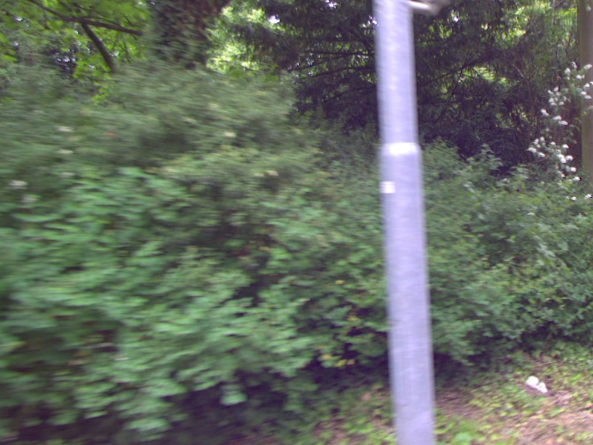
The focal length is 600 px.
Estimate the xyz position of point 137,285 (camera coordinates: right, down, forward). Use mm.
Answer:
(-741, 289, 3047)

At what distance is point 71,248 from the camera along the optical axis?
301cm

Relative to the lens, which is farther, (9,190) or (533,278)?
(533,278)

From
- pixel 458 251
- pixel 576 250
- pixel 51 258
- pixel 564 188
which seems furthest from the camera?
pixel 564 188

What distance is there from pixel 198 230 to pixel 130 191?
0.43m

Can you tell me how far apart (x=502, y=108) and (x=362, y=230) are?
8984 mm

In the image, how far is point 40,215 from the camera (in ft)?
10.1

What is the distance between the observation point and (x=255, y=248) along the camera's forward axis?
3343 millimetres

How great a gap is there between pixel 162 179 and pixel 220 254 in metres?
0.54

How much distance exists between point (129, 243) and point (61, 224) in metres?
0.44

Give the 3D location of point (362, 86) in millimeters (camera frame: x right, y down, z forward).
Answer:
(1223, -2376, 10831)

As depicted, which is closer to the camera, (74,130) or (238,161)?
(238,161)

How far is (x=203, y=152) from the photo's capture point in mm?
3181

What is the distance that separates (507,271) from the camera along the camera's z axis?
4.38 metres

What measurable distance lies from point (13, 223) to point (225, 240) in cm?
105

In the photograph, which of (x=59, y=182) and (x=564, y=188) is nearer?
(x=59, y=182)

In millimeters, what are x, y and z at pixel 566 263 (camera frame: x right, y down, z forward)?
(2171, 323, 4561)

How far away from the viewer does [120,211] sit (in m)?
2.95

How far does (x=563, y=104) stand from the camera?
6442mm

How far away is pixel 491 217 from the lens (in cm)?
443

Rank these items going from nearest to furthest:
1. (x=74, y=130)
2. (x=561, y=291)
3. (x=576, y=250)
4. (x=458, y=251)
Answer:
(x=74, y=130) → (x=458, y=251) → (x=561, y=291) → (x=576, y=250)

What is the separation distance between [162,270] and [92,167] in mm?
720

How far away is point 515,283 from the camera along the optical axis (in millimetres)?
4411
